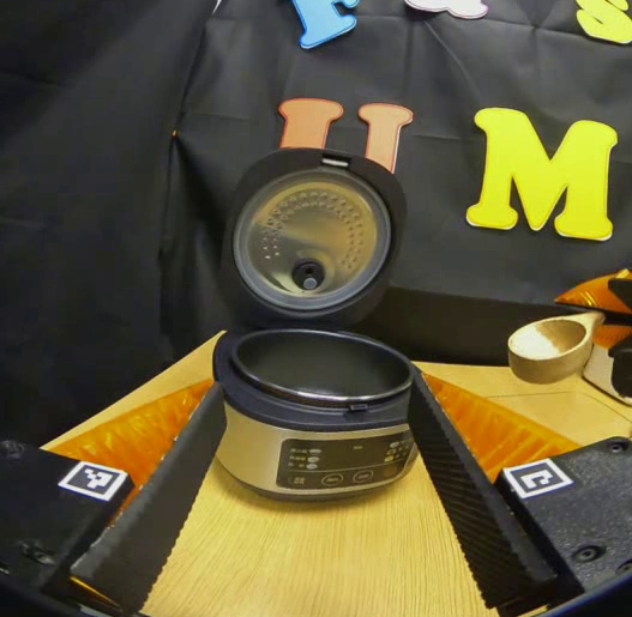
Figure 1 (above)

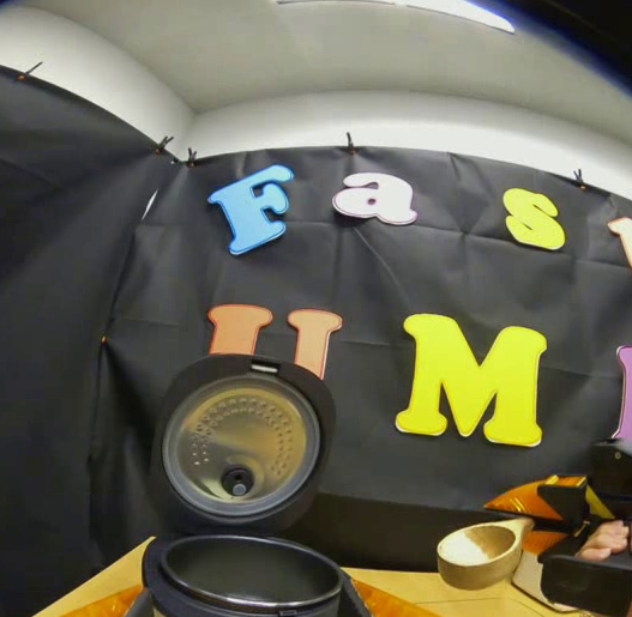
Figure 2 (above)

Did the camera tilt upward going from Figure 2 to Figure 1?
No.
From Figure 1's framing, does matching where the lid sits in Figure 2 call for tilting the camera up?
Yes.
